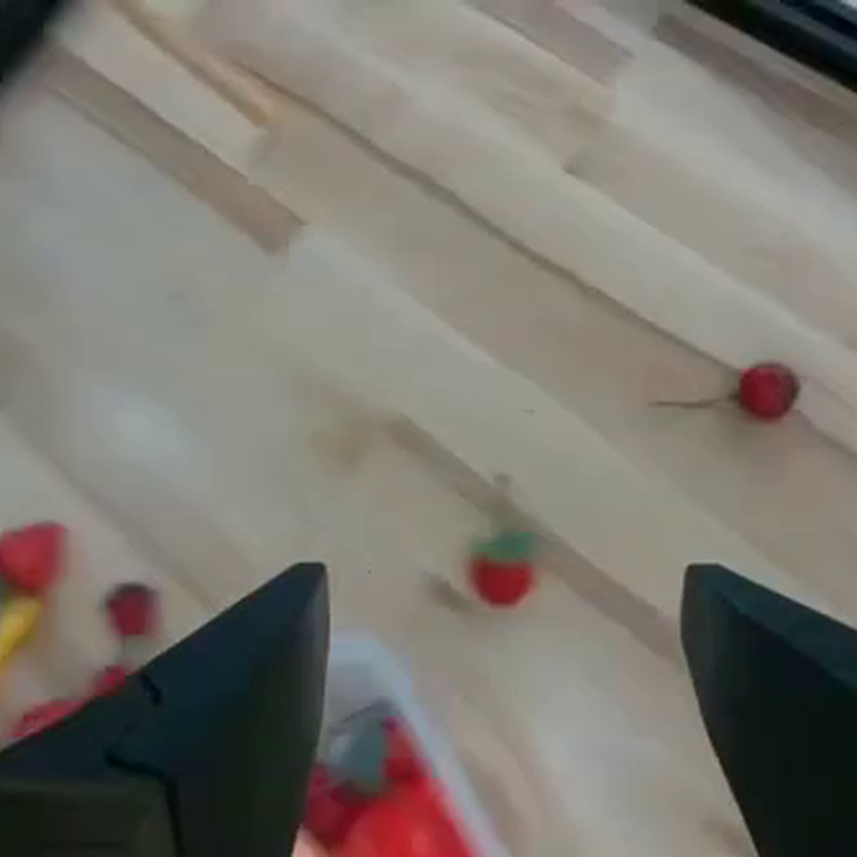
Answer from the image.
Input: If the gripper must move toward the red cherry at (768, 382), should it shift right or left in the camera image?
Output: right
Input: Which way should a virtual pan shift the view, right or left, so that the red strawberry at (24, 553) drifts toward the centre?
Output: left
Input: If this photo were flipped vertically, top to bottom, would the red strawberry at (24, 553) be on the right or left side of the red cherry at (768, 382)?
Output: left
